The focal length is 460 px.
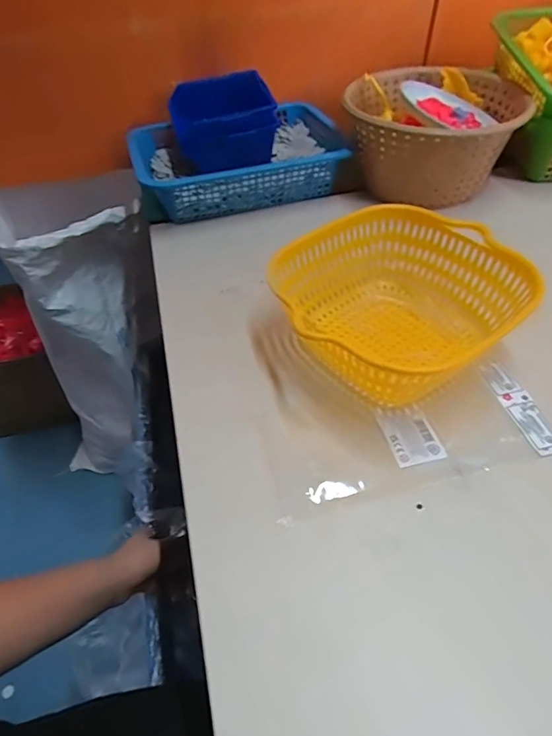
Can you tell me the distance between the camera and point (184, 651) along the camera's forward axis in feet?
2.047

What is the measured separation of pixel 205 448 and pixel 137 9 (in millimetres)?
489

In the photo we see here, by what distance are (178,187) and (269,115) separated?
0.154 m

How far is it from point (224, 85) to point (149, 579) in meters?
0.682

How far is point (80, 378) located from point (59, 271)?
0.268 m

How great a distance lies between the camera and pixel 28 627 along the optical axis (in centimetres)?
42.4

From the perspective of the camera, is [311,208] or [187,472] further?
[311,208]

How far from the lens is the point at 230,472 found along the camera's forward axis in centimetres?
39.2

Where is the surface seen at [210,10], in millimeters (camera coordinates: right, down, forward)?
(-88, -480, 620)

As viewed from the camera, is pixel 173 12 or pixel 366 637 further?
pixel 173 12

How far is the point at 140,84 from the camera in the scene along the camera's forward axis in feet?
2.454

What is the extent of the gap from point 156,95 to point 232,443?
68.3cm

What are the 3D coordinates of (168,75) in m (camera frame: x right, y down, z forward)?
(-0.171, -0.464, 0.733)

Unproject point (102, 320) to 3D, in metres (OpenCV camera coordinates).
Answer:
(-0.300, -0.083, 0.798)

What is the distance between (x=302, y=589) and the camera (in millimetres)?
402

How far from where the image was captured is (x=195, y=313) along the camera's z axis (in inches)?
18.86

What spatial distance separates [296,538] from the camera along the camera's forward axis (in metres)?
0.410

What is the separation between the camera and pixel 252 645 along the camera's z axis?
395 millimetres

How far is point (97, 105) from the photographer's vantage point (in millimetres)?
811

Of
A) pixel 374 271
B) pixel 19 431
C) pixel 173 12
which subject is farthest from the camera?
pixel 19 431

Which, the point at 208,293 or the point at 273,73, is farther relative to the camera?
the point at 273,73

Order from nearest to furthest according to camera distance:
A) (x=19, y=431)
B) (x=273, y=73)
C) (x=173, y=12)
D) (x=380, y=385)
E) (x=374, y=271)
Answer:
(x=380, y=385) < (x=374, y=271) < (x=173, y=12) < (x=273, y=73) < (x=19, y=431)

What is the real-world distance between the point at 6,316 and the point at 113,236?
0.641 m
